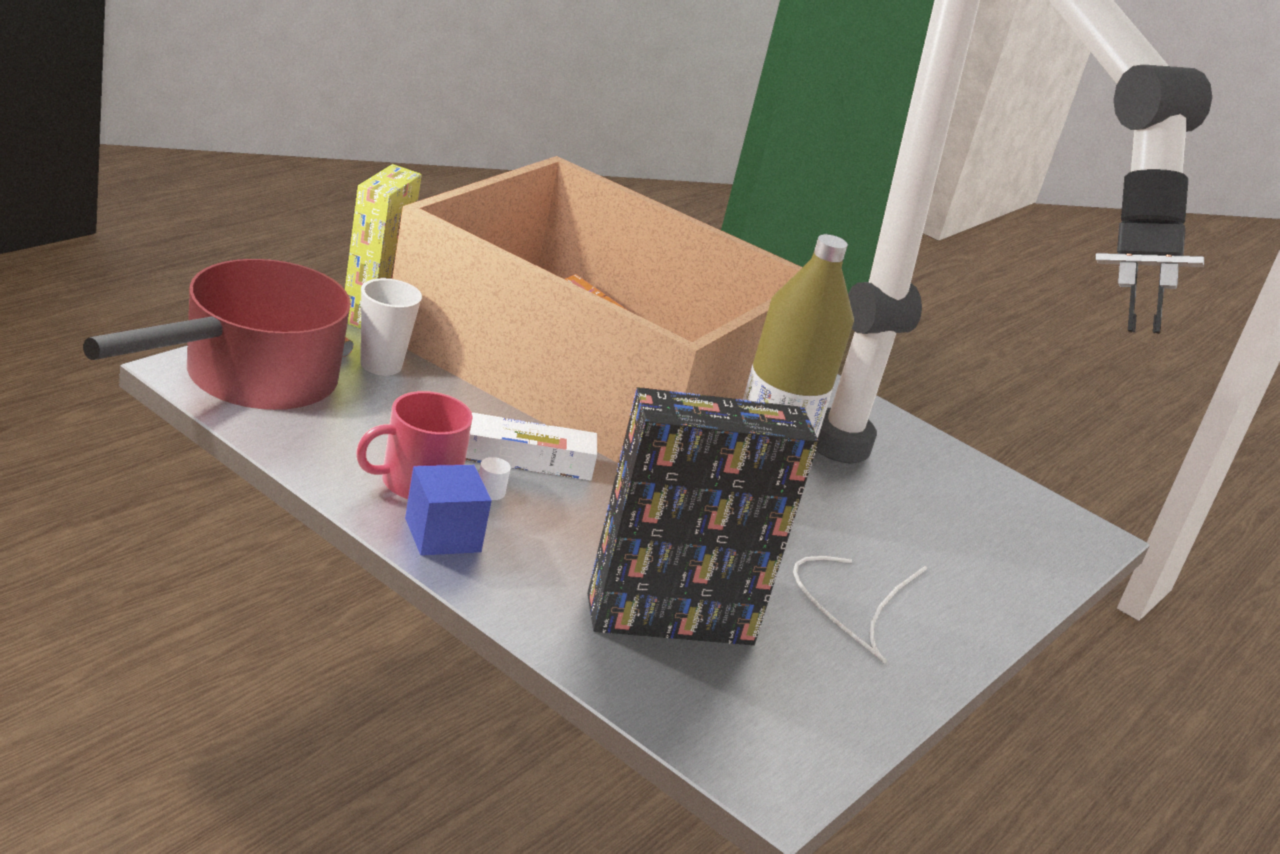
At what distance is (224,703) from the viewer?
2.26 meters

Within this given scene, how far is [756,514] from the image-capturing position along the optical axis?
1.42 m

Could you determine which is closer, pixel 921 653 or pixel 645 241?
pixel 921 653

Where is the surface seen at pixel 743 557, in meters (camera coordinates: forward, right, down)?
(1.439, 0.095, 0.120)

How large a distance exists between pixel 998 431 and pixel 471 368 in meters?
1.97

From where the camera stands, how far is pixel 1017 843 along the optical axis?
235.5 cm

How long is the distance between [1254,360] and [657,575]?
64.13 inches

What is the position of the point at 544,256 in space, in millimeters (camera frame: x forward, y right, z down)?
(2059, -125, -224)

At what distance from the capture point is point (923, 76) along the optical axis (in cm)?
165.2

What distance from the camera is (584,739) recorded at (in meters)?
2.35

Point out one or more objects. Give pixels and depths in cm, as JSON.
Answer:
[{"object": "box", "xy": [533, 446], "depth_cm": 166.2}]

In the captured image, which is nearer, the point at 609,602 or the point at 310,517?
the point at 609,602

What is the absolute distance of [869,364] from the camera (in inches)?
70.22

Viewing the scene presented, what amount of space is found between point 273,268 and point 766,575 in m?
0.69

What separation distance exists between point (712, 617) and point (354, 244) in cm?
65.8

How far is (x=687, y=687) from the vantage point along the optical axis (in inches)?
56.04

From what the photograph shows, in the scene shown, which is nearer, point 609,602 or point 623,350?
point 609,602

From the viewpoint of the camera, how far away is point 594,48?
4105 mm
